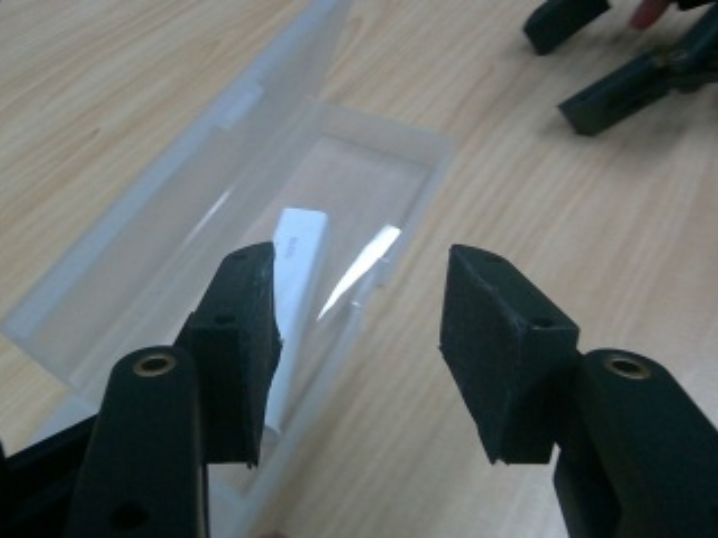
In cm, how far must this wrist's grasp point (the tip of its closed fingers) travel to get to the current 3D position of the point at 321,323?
8.1

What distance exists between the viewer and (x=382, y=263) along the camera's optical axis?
0.204 m

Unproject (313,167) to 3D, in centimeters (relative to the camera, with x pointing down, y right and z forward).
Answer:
(-5.0, -2.3, 24.0)

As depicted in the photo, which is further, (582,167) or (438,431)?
(582,167)

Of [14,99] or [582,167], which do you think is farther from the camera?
[14,99]

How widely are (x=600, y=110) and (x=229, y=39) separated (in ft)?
0.726

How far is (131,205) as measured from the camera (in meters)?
0.116

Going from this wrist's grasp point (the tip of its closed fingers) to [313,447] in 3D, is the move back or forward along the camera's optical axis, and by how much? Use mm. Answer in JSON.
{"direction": "forward", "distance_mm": 53}

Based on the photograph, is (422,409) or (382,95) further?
(382,95)

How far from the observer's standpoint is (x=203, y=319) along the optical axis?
2.99 inches

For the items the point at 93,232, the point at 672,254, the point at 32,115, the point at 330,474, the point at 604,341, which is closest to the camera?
the point at 93,232

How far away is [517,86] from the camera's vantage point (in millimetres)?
273

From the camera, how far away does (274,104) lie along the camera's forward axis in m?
0.178

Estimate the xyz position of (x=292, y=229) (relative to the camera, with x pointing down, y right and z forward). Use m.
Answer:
(-0.016, -0.027, 0.198)

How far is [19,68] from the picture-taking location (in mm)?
298

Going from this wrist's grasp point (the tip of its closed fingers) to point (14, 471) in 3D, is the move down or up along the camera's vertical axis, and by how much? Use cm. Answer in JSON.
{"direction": "down", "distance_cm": 1.9}

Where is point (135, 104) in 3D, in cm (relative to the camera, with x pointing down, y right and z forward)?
(-9.7, -13.1, 27.4)

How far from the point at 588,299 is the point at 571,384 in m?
0.133

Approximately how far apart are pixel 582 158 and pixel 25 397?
264 millimetres

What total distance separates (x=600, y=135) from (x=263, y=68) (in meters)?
0.180

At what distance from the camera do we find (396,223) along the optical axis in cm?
22.1

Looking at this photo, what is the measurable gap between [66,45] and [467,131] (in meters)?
0.270

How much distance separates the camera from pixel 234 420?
0.078 meters

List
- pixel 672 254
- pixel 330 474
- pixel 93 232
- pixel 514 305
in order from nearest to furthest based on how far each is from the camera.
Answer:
pixel 514 305 < pixel 93 232 < pixel 330 474 < pixel 672 254

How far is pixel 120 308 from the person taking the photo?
0.154 m

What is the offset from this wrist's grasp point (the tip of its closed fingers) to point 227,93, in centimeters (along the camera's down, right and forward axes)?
(-5.8, -3.7, 2.4)
